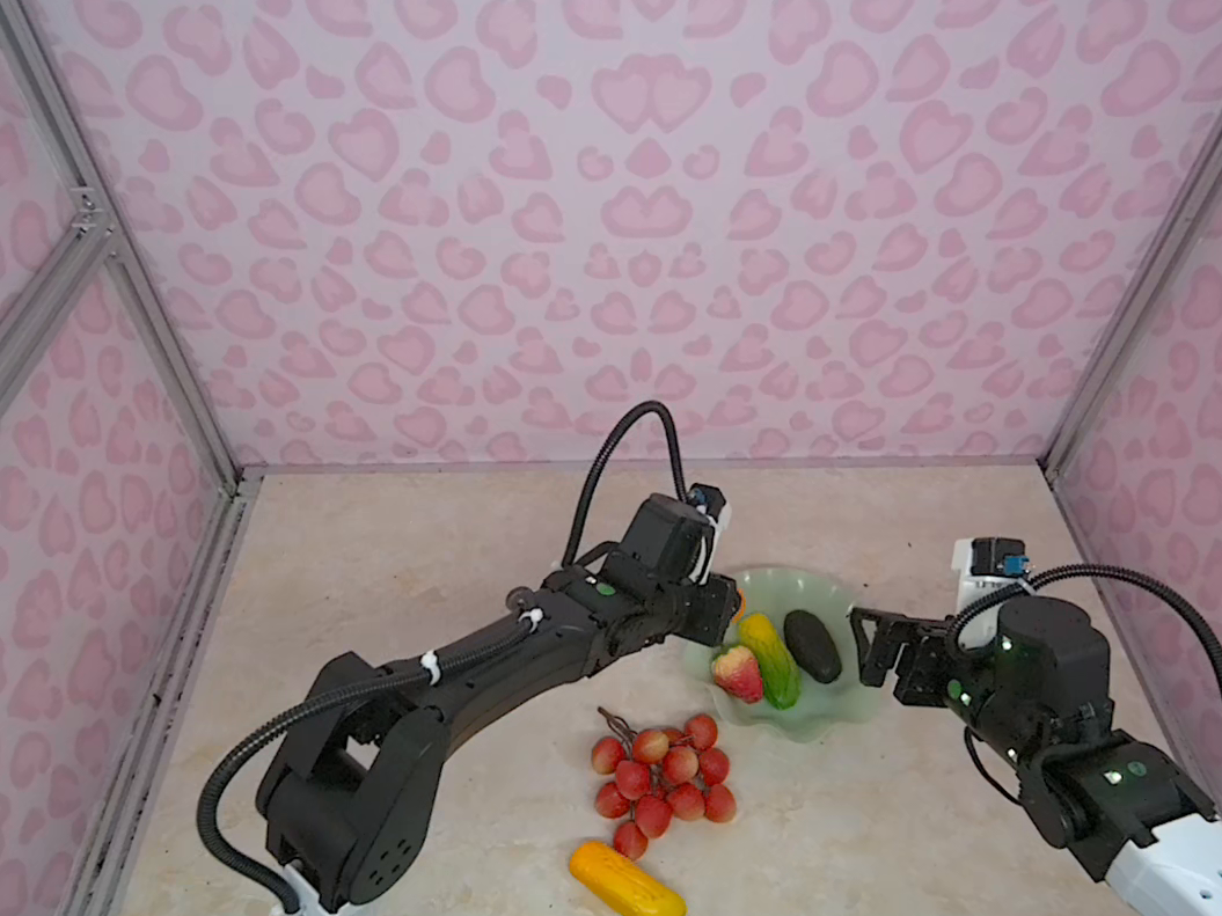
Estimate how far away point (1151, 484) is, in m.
1.084
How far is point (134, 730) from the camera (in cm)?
103.0
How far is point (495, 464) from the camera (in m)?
1.259
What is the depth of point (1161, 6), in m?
0.829
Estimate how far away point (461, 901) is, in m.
0.856
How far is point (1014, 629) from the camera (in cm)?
58.0
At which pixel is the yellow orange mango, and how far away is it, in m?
(626, 884), 0.829 m
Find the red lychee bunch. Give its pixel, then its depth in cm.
(653, 778), 89.6 cm
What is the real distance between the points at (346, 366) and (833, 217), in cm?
62.9
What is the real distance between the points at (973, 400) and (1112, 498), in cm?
22.1
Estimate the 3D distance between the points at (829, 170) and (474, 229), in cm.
40.4
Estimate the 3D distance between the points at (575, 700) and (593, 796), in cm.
13.1
